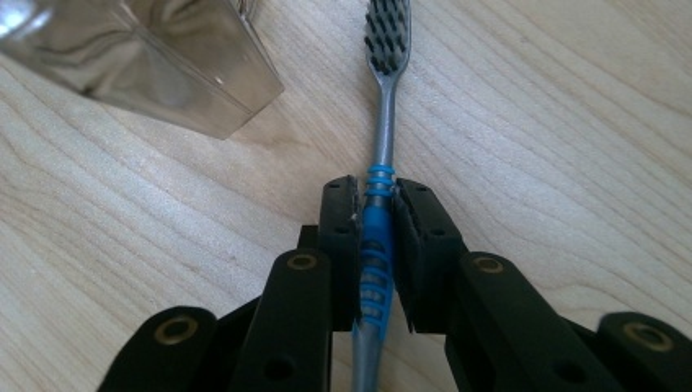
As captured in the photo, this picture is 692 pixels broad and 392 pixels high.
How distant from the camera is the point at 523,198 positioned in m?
0.113

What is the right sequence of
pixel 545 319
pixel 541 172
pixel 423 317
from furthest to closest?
pixel 541 172 → pixel 423 317 → pixel 545 319

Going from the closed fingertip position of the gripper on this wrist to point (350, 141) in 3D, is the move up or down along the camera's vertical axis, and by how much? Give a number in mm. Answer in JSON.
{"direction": "up", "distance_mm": 24}

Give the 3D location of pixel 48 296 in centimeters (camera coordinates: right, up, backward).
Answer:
(-9.8, -3.3, -11.6)

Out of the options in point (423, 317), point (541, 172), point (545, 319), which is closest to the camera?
point (545, 319)

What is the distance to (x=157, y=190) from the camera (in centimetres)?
11.5

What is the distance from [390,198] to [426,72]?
47 mm

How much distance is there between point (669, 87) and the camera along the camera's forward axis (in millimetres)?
113

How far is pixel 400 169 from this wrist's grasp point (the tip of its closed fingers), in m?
0.017

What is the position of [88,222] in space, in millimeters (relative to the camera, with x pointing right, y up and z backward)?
(-84, -9, -115)

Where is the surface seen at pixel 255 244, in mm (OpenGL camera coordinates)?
(-29, -16, -115)

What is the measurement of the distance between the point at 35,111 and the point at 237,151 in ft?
0.225

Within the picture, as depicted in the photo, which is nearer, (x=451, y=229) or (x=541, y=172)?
(x=451, y=229)

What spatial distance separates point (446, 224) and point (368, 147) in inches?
1.79

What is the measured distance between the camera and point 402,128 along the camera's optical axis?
11.4 centimetres

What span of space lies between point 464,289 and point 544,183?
0.064 metres

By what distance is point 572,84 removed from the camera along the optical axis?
113 millimetres

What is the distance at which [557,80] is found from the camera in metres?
0.113

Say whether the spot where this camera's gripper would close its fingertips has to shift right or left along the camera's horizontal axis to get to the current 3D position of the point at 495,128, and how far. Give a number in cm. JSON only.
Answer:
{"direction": "right", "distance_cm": 3.9}

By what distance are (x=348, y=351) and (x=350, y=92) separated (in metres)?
0.078

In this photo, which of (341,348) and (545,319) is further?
(341,348)

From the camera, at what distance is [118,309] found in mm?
115

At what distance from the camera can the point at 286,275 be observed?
0.068m

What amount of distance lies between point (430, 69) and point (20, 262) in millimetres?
148

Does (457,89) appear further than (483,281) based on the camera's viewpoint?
Yes

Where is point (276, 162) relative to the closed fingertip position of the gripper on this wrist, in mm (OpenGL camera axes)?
(-31, 17, -2)

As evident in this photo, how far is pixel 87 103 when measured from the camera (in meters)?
0.116
